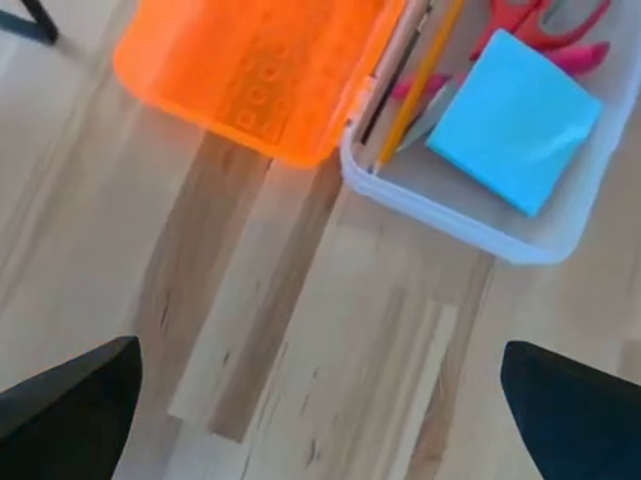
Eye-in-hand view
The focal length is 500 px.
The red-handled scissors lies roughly 28 centimetres from the fingertips.
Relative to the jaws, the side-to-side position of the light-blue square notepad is 12 centimetres to the right.
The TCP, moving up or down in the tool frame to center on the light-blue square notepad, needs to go 4 centimetres up.
